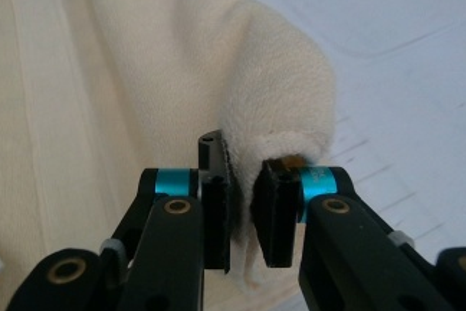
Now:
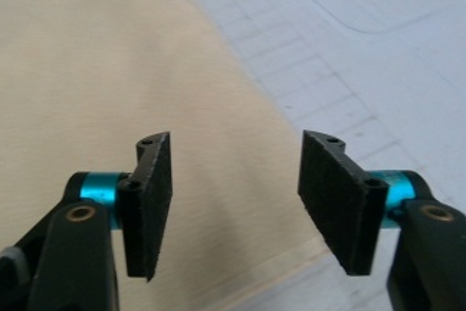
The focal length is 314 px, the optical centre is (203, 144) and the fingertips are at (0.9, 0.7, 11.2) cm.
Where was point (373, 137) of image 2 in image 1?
[364, 162]
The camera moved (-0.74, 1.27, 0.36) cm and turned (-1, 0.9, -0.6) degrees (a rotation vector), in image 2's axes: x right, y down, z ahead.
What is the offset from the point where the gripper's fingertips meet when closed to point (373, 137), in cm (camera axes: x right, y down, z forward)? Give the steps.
Match in image 1: (364, 162)
Lens distortion: small
Corrected for the turn = (364, 162) rotated by (1, -0.9, 0.6) degrees = (358, 158)
Parallax in y = 158 - 137 = 21 px
Pixels from centre = 158 - 144 = 14 px
Depth = (focal length · move down - pixels from centre · move ahead) / parallax = (314 · 1.27 - 14 · 0.36) / 21 = (398.78 - 5.04) / 21 = 393.74 / 21 = 18.7 cm
Right of the camera = (x - centre x) · depth / focal length = (373 - 203) · 18.7 / 314 = 10.1 cm
Down from the camera = (y - centre y) · depth / focal length = (137 - 144) · 18.7 / 314 = -0.4 cm
Offset = (right, down, depth) - fingertips = (10.1, -0.4, 18.7) - (0.9, 0.7, 11.2) = (9.2, -1.1, 7.5) cm
Between the fingers? no
